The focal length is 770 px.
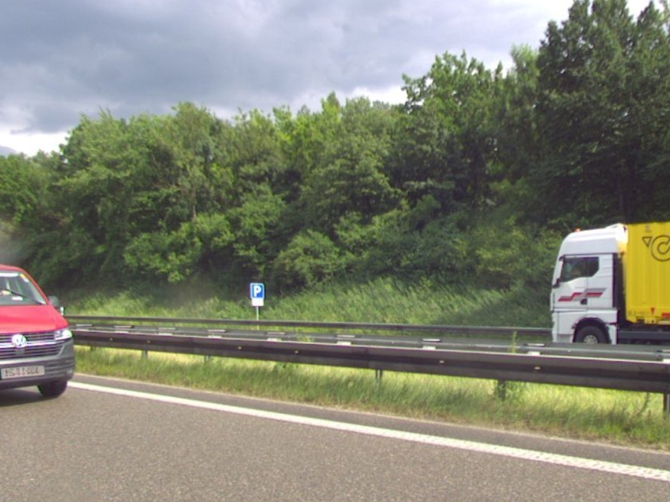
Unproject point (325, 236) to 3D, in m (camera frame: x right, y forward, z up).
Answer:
(-0.61, 53.49, 1.00)

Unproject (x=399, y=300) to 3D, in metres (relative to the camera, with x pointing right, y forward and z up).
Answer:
(3.70, 43.51, -2.76)

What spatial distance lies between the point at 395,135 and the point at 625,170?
58.1 feet

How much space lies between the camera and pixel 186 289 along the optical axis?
61.9m

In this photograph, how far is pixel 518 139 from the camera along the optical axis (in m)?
48.4

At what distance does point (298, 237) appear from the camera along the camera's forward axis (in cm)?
5379

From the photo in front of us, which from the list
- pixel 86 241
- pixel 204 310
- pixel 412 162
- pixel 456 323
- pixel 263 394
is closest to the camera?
pixel 263 394

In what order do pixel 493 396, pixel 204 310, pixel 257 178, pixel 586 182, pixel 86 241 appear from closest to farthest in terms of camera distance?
pixel 493 396
pixel 586 182
pixel 204 310
pixel 257 178
pixel 86 241

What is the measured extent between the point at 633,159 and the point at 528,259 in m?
8.30

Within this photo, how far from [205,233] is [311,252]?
12.2 m

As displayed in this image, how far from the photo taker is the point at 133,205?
7813cm

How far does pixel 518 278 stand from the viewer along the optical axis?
127 ft

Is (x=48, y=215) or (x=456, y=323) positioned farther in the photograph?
(x=48, y=215)

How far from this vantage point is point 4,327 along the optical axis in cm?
1151

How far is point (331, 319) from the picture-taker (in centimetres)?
4480

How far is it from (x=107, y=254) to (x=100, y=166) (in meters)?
8.60

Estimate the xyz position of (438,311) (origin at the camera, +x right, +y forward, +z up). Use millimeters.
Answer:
(5447, 39662, -3085)

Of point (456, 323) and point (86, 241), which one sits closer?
point (456, 323)

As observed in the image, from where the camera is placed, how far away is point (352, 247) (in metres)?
50.3

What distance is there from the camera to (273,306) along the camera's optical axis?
1992 inches

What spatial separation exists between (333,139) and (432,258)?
2127 centimetres

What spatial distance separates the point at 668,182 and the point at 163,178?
45447mm

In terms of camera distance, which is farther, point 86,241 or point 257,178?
point 86,241
